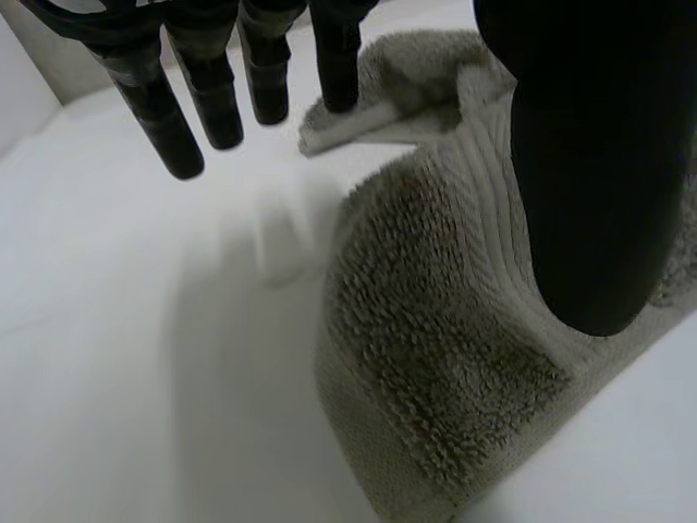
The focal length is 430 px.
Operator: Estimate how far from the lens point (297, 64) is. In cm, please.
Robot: 52.5 centimetres.
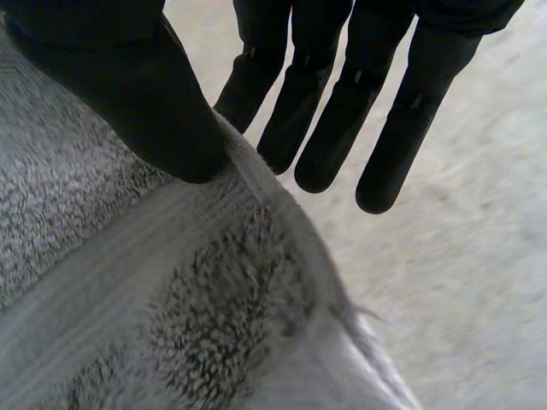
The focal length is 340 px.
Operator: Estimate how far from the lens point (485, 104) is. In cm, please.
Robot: 57.8 centimetres.
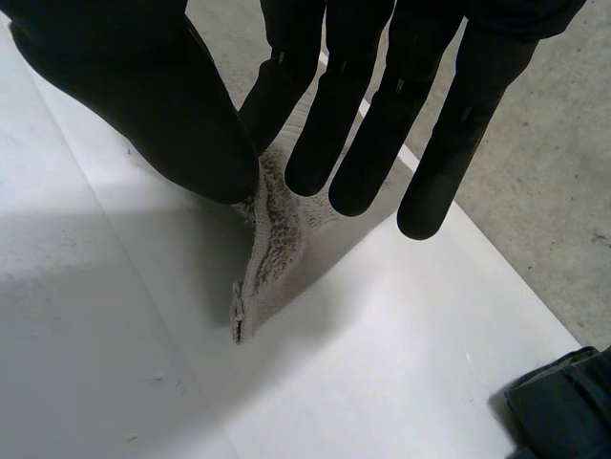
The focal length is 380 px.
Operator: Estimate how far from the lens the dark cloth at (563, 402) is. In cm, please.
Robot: 19.3 centimetres.
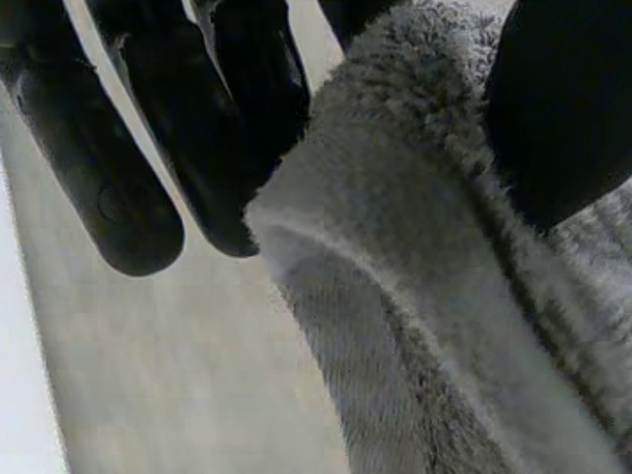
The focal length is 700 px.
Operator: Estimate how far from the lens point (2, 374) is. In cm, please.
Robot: 63.1 centimetres.
